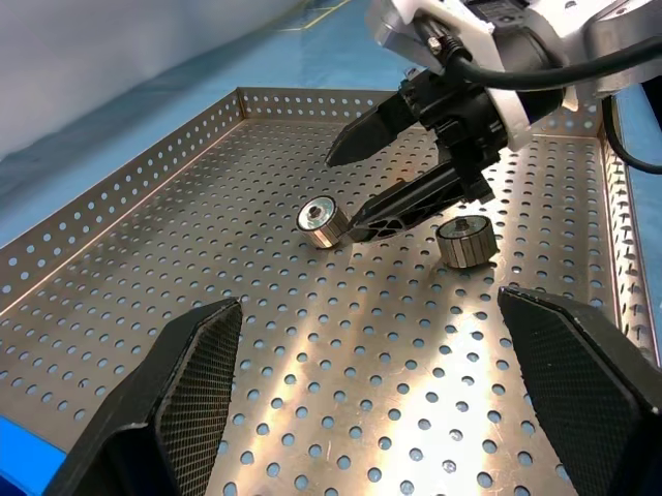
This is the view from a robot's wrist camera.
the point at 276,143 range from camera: 455 mm
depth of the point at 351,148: 284 mm
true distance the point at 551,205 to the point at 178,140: 362 mm
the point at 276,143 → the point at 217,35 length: 523 mm
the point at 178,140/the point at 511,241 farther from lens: the point at 178,140
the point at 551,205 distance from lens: 308 mm
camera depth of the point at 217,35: 825 mm
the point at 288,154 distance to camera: 429 mm
